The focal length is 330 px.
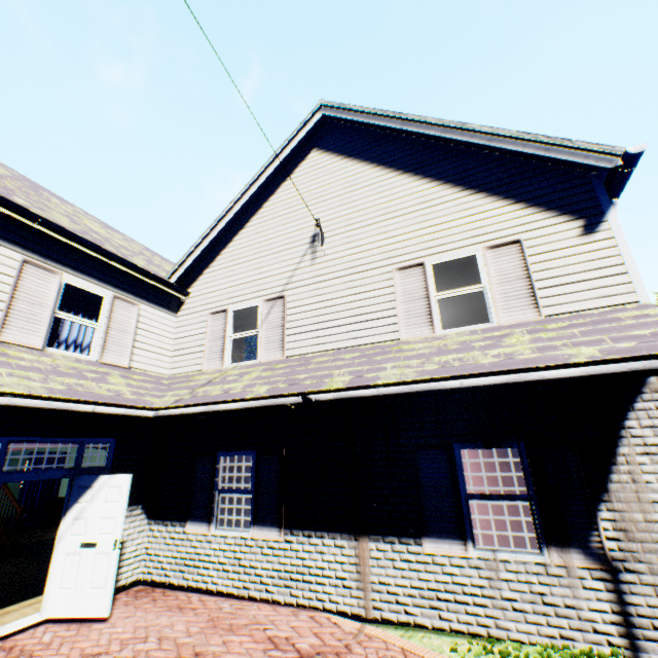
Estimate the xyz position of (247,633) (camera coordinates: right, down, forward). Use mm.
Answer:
(-1242, 4633, 5000)

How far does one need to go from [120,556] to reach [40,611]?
133 centimetres

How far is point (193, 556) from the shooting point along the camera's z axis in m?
6.85

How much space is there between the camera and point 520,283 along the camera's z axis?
5.82 metres

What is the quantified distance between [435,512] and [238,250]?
767 centimetres

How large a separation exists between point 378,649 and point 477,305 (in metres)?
8.97

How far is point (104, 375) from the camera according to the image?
6758mm

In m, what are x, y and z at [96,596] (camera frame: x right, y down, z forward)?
(-4.00, 4.60, 5.64)

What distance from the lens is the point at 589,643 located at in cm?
420

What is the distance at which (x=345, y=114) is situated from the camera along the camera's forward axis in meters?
8.38

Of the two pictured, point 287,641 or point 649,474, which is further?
point 287,641

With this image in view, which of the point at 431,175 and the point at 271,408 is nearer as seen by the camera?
the point at 271,408

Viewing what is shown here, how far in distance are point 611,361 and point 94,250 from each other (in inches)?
366

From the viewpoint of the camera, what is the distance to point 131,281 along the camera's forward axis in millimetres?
8211

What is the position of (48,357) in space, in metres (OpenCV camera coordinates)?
(-5.24, 0.53, 6.15)

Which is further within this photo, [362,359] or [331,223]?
[331,223]

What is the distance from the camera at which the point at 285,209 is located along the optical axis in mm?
8844

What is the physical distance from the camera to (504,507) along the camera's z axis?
8.19m

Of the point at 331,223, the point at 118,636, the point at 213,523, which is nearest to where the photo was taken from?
the point at 118,636

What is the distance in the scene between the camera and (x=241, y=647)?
4645mm

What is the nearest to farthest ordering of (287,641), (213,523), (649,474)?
(649,474)
(287,641)
(213,523)

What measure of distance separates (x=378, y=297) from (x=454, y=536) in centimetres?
436

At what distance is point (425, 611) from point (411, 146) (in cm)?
901
